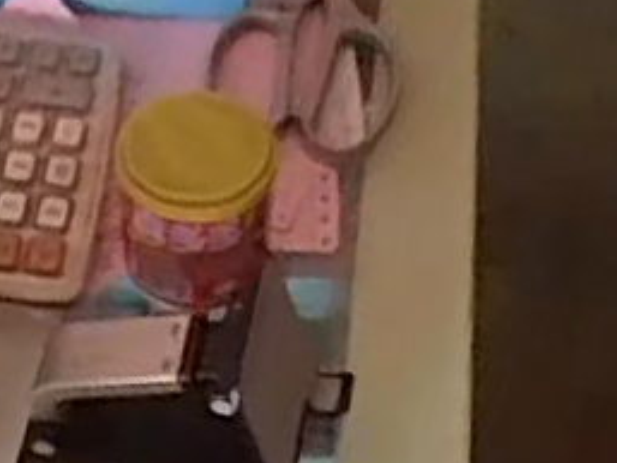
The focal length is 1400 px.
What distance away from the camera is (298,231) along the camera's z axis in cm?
63.0

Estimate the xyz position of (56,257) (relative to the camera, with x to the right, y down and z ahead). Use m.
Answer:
(-0.107, 0.012, 0.594)

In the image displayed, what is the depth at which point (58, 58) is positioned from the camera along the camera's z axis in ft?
2.14

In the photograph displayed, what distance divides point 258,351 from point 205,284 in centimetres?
3.6

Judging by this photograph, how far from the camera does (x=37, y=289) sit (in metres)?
0.58

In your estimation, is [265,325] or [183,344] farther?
[265,325]

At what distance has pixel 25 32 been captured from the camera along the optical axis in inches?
25.91

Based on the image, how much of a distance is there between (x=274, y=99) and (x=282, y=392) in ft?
0.62

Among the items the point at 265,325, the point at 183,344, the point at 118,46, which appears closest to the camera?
the point at 183,344

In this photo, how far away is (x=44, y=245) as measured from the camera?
23.43 inches

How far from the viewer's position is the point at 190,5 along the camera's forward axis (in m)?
0.68

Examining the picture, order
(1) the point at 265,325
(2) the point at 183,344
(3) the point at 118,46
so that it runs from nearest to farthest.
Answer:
(2) the point at 183,344, (1) the point at 265,325, (3) the point at 118,46

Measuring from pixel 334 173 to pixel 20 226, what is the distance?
5.57 inches

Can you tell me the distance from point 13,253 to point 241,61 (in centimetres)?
17.2

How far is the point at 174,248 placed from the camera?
56.6 cm

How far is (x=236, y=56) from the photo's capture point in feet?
2.29

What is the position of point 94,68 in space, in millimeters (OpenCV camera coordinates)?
(-99, -76, 646)

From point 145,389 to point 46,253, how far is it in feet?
0.35

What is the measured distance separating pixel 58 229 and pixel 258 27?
15.6 cm

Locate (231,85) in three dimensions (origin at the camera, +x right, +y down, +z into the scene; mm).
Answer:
(-39, -74, 709)

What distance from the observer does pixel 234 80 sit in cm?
70.8

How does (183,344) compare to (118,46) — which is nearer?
(183,344)
